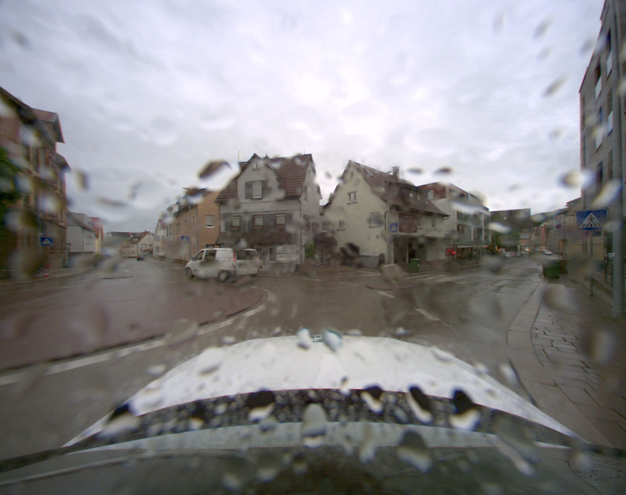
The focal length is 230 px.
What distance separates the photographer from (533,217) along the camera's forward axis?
9670mm

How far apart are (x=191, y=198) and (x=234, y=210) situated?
39.9 feet

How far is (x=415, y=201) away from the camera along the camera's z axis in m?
24.2

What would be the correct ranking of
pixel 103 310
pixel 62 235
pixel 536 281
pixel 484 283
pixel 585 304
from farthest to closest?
pixel 62 235 > pixel 536 281 > pixel 484 283 > pixel 585 304 > pixel 103 310

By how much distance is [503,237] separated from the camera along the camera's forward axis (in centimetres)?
5023

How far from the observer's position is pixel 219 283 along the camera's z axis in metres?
11.3

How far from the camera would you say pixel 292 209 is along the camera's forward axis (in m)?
17.9

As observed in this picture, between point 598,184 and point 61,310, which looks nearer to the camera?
point 61,310

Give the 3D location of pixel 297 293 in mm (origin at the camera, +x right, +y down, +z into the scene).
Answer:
(-722, 1705, 8530)

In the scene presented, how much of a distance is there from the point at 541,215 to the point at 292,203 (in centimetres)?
1397

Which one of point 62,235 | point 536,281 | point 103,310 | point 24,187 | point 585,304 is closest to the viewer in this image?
point 103,310

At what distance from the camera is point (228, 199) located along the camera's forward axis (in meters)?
18.9

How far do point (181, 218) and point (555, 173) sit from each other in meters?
35.2

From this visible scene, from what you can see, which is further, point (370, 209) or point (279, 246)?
point (370, 209)

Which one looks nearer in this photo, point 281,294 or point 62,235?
point 281,294

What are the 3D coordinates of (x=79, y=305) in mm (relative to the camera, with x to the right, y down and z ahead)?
(-6521, 1594, 6428)

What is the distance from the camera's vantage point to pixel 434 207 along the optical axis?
2736 centimetres

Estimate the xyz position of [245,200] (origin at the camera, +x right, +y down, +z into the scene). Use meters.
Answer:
(-5.77, -3.59, 18.75)

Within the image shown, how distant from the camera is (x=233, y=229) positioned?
745 inches

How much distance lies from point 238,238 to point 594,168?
26.3 meters

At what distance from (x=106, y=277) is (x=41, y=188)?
16575 mm

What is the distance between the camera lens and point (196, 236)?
24.5 meters

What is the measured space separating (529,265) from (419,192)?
1628 cm
